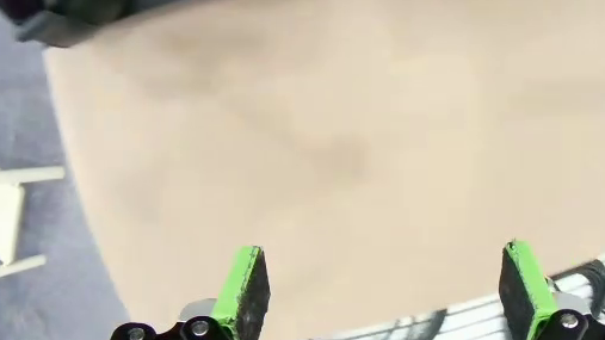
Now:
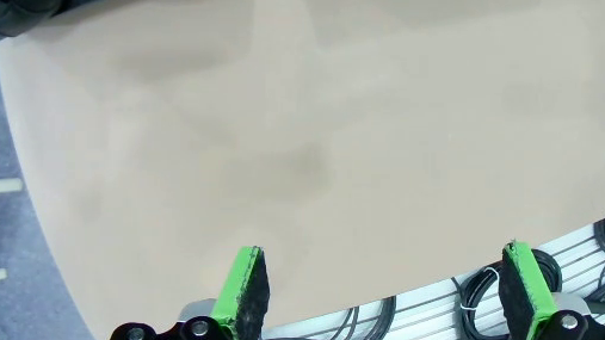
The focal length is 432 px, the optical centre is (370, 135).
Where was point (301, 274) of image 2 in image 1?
[366, 285]
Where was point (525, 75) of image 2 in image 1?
[596, 89]
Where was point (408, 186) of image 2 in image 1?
[478, 200]
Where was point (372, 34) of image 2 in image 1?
[449, 44]
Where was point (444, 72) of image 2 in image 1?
[519, 85]
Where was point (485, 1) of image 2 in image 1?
[560, 13]
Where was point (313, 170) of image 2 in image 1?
[384, 182]
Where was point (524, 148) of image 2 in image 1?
[591, 162]
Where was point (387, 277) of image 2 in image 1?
[450, 288]
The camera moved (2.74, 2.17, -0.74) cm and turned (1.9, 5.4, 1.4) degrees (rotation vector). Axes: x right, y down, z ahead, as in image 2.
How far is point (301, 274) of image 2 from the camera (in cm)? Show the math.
In image 1: (366, 285)
Lens distortion: too large to triangulate
Depth by eye ≈ 37.4 cm
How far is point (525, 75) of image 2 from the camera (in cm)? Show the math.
In image 1: (596, 89)
Lens distortion: too large to triangulate
Depth by eye ≈ 38.8 cm
